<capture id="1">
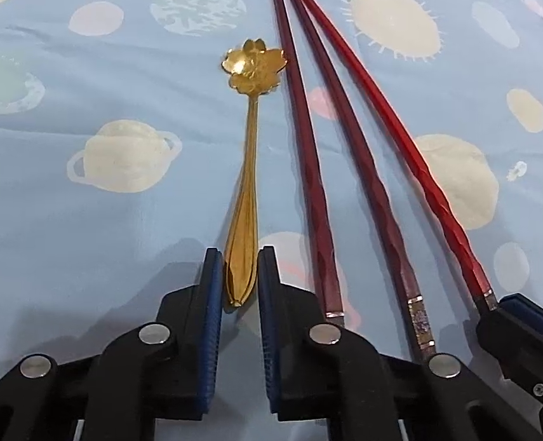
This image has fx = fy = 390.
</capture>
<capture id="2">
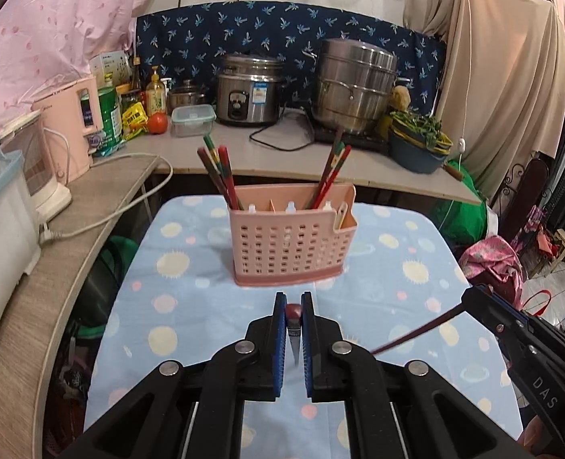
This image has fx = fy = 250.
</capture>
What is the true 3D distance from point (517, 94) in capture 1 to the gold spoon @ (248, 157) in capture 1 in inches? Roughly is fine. 7
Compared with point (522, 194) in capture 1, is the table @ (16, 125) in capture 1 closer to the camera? Yes.
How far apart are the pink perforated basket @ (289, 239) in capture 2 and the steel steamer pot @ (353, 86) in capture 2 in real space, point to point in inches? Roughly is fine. 23
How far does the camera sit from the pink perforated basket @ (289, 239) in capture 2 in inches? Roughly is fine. 13
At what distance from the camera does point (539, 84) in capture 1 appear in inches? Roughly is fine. 9
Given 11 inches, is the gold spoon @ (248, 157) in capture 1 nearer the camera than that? Yes.
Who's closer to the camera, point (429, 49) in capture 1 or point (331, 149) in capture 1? point (331, 149) in capture 1
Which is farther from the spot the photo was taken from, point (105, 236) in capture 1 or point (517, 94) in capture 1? point (517, 94) in capture 1
